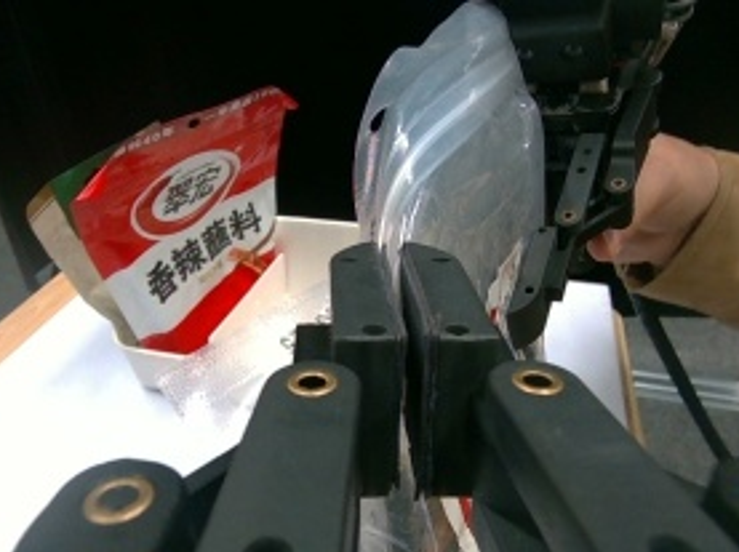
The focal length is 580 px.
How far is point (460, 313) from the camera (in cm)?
8.8
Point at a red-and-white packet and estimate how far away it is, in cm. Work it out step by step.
Pixel: (177, 204)
Opposite edges: (115, 300), (287, 93)
Size in pixels = sqrt((287 - 115)^2 + (300 - 93)^2) = 269 px
Real size: about 17.7 cm
Depth = focal length * real size / size in pixels = 580 * 17.7 / 269 = 38.2 cm
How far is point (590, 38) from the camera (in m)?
0.212
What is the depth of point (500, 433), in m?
0.073
